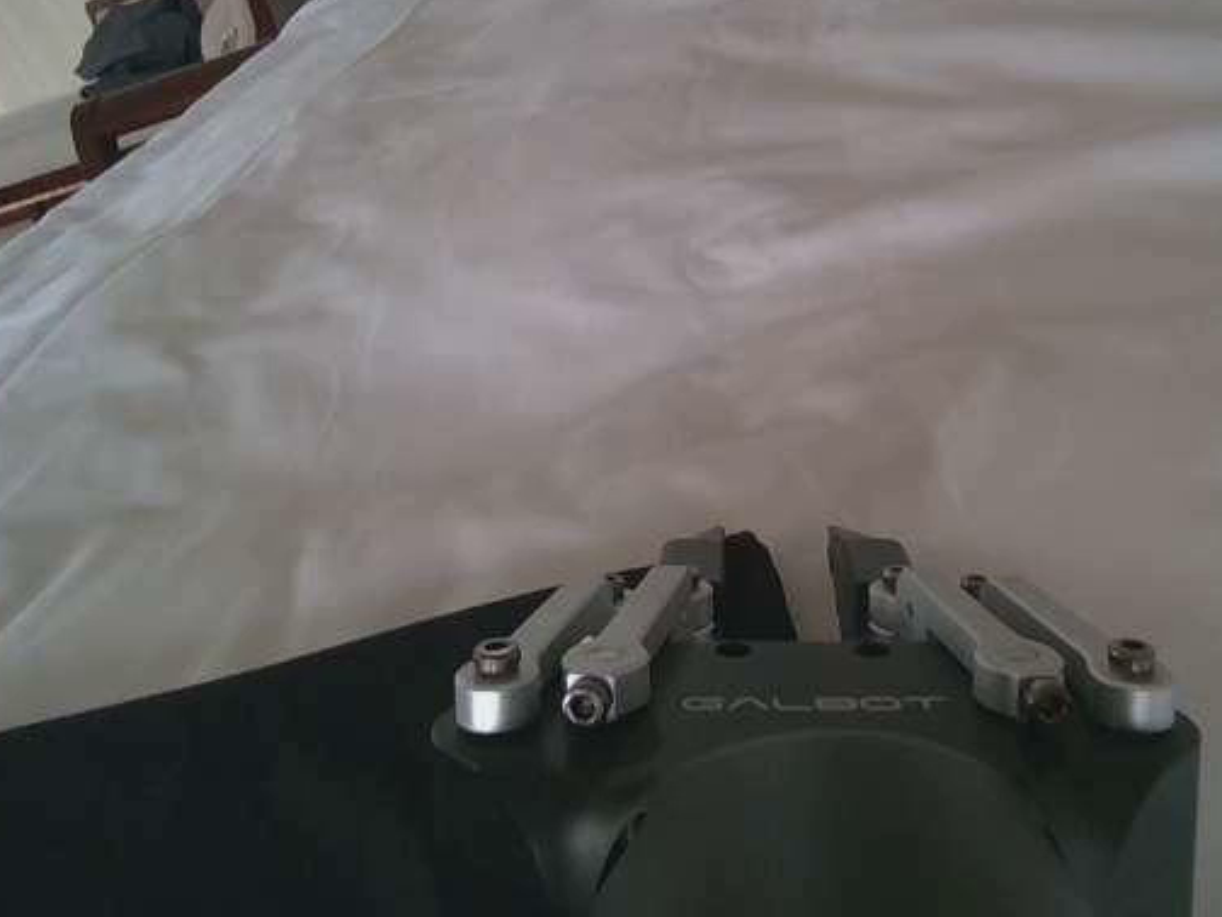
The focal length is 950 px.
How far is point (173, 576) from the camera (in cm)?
30.3
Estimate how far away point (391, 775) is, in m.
0.200
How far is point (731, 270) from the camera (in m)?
0.353
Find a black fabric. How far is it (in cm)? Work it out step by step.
Pixel: (149, 37)
Edges: (81, 56), (201, 18)
Span in the image = √((201 − 81)² + (56 − 18)²) = 126 px
Real span ≈ 38.8 cm
Depth = focal length × real span ÷ span in the image = 950 × 38.8 ÷ 126 = 292.5 cm
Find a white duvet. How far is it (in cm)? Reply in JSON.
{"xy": [1000, 178], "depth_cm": 34.3}
